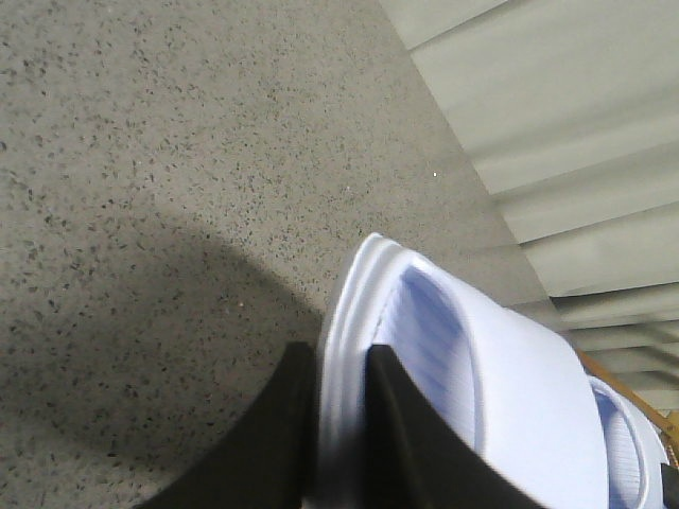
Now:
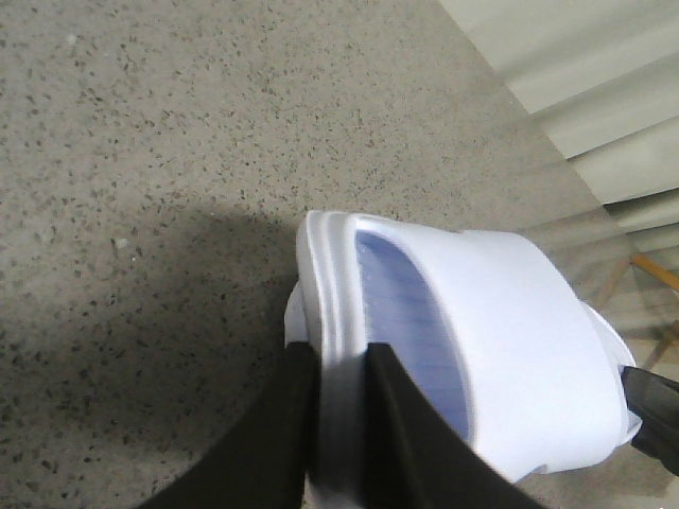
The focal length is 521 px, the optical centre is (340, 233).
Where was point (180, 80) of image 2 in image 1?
[207, 68]
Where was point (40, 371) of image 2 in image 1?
[62, 234]
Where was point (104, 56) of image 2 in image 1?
[155, 31]
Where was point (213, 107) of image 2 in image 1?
[228, 94]
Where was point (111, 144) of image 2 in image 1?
[147, 93]
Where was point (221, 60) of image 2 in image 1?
[240, 63]
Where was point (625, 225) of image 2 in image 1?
[568, 320]
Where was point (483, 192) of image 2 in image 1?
[439, 241]
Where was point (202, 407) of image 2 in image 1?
[175, 313]
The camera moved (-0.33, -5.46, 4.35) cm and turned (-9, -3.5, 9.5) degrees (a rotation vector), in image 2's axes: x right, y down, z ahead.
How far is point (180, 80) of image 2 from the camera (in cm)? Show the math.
In image 1: (207, 68)
Lens distortion: small
Without the rotation = (207, 68) rotated by (9, 3.5, -9.5) degrees = (200, 0)
Parallax in y = 0 − 80 = -80 px
Pixels from centre = 0 − 233 = -233 px
Depth = (focal length × move down − pixels from centre × move ahead) ÷ parallax = (521 × (-5.46) − (-233) × 4.35) ÷ (-80) = (-2844.66 − (-1013.55)) ÷ (-80) = -1831.11 ÷ (-80) = 22.9 cm
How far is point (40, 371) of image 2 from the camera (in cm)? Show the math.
In image 1: (62, 234)
Lens distortion: small
Without the rotation = (62, 234) rotated by (9, 3.5, -9.5) degrees = (97, 196)
Parallax in y = 196 − 371 = -175 px
Pixels from centre = 196 − 233 = -37 px
Depth = (focal length × move down − pixels from centre × move ahead) ÷ parallax = (521 × (-5.46) − (-37) × 4.35) ÷ (-175) = (-2844.66 − (-160.95)) ÷ (-175) = -2683.71 ÷ (-175) = 15.3 cm
